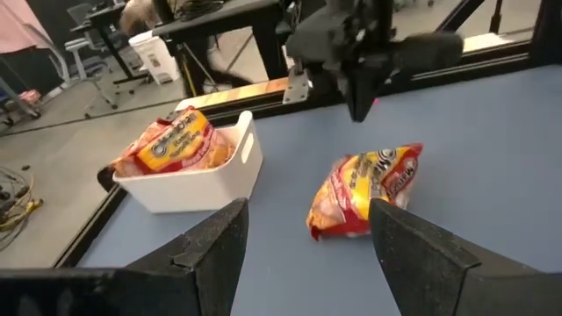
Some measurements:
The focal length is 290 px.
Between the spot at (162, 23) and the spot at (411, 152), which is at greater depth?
The spot at (162, 23)

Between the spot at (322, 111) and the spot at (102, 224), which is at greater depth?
The spot at (322, 111)

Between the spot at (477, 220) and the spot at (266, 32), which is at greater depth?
The spot at (266, 32)

